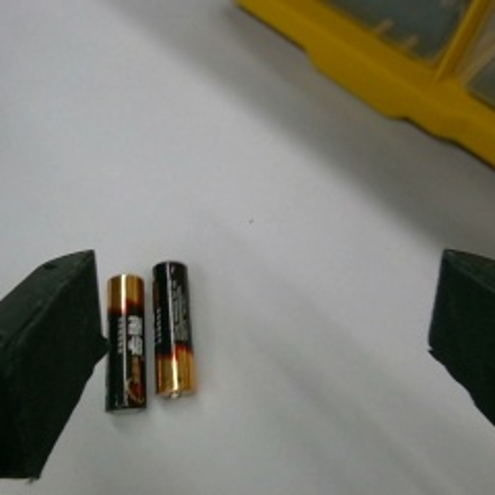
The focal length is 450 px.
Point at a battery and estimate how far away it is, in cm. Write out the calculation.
Position in the image: (172, 341)
Edge pixels: (171, 262), (176, 396)
Span in pixels = sqrt((176 - 171)**2 + (396 - 262)**2) = 134 px
Real span ~ 4.8 cm
Distance = focal length * real span / span in pixels = 450 * 4.8 / 134 = 16.1 cm
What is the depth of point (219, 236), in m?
0.188
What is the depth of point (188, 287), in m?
0.169
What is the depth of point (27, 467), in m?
0.067
